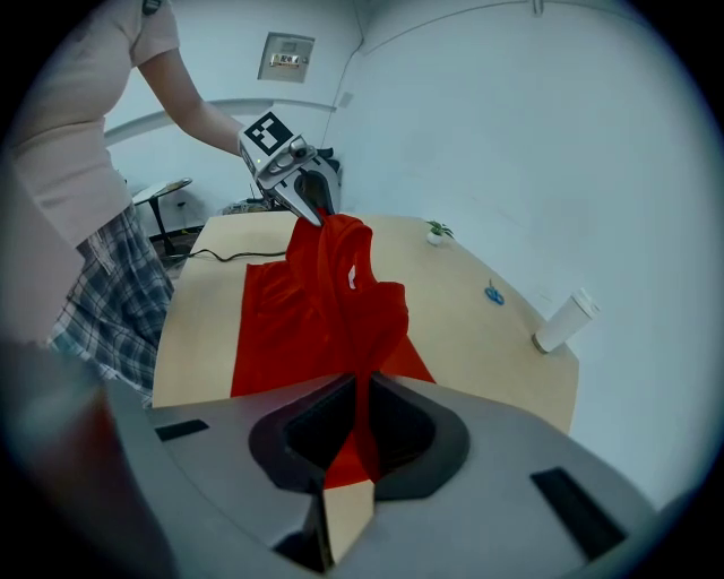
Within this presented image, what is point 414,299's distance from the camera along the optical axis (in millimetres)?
374

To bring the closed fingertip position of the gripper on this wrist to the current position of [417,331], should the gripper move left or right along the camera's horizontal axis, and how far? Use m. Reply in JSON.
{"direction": "right", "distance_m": 0.109}

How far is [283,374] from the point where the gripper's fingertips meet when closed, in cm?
14.5

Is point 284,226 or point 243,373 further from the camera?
point 284,226

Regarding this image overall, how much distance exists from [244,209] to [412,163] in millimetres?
1637

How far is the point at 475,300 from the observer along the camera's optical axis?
0.431 meters

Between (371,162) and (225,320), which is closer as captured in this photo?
(225,320)

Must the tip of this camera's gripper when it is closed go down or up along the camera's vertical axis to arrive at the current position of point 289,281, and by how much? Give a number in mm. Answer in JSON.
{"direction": "up", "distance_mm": 69}

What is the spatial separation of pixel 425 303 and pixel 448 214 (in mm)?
636

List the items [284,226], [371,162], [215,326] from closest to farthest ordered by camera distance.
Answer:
[215,326], [284,226], [371,162]

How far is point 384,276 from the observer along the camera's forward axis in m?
0.407

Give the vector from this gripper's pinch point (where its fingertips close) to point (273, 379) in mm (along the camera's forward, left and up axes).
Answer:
(82, 107, -62)

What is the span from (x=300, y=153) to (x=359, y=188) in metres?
1.417

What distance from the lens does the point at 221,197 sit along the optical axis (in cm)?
144.1

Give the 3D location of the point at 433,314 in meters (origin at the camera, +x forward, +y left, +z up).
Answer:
(0.348, -0.152, -0.055)

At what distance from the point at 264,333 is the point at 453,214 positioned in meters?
0.892

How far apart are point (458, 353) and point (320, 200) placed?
1.218 ft

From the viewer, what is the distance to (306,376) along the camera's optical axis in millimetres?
203

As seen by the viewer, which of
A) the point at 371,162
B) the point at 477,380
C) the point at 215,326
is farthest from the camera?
the point at 371,162

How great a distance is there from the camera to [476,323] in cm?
35.8

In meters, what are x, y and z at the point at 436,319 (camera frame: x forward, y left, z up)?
(0.341, -0.154, -0.064)

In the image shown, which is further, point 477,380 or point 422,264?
point 422,264

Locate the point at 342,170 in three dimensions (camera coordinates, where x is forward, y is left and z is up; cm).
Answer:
(161.9, 22.4, 128.6)

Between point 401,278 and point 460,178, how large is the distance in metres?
0.659

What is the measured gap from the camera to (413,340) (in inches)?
11.31

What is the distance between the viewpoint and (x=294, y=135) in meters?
0.184

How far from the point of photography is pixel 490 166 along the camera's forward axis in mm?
522
